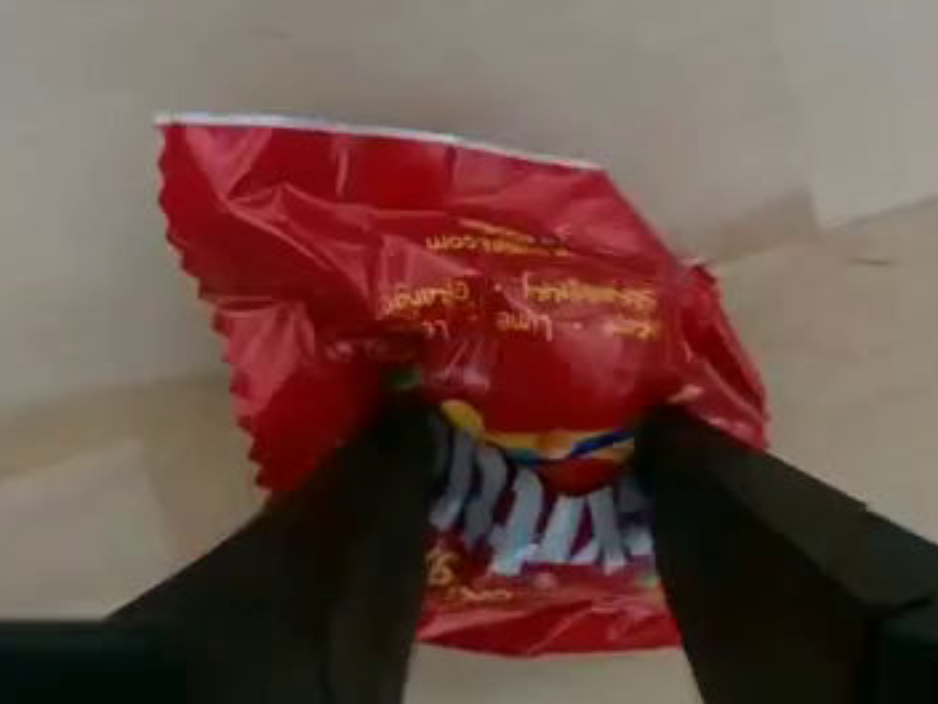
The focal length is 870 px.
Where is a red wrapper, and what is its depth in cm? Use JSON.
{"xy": [438, 262], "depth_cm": 8.6}
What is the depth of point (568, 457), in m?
0.095
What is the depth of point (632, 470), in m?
0.101
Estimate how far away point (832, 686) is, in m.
0.062
